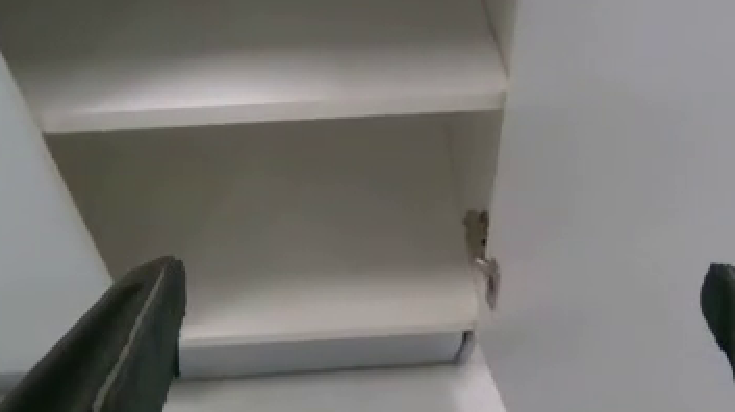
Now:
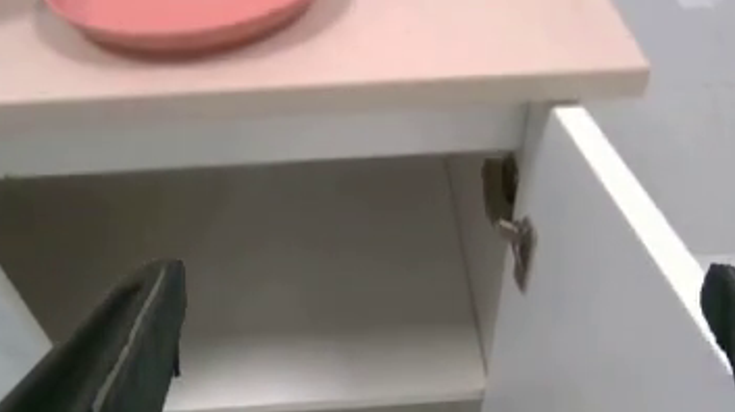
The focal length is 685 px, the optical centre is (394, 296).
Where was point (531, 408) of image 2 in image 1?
[580, 22]
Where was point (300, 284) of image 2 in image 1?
[290, 9]
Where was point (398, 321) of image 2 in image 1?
[407, 38]
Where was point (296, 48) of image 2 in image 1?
out of view
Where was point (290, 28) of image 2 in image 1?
out of view
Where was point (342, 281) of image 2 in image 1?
[340, 7]
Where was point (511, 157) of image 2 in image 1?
out of view
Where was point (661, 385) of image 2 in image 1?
out of view
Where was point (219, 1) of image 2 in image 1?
out of view
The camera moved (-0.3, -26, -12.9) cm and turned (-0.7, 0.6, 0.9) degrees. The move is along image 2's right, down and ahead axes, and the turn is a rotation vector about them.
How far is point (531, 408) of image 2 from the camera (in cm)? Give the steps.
Same point in image 1: (580, 22)
Lens distortion: small
Corrected for the turn = (580, 22) rotated by (0.7, -0.6, -0.9) degrees = (569, 10)
Shift in y = 10 - 408 = -398 px
Pixels from centre = 10 - 296 = -286 px
Depth = (focal length × move down - pixels from centre × move ahead) / shift = (685 × (-26) - (-286) × (-12.9)) / (-398) = (-17810 - 3689.4) / (-398) = -21499.4 / (-398) = 54.0 cm
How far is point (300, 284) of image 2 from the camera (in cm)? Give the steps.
Same point in image 1: (290, 9)
Lens distortion: small
Corrected for the turn = (290, 9) rotated by (0.7, -0.6, -0.9) degrees = (277, 0)
Shift in y = 0 - 284 = -284 px
Pixels from centre = 0 - 296 = -296 px
Depth = (focal length × move down - pixels from centre × move ahead) / shift = (685 × (-26) - (-296) × (-12.9)) / (-284) = (-17810 - 3818.4) / (-284) = -21628.4 / (-284) = 76.2 cm
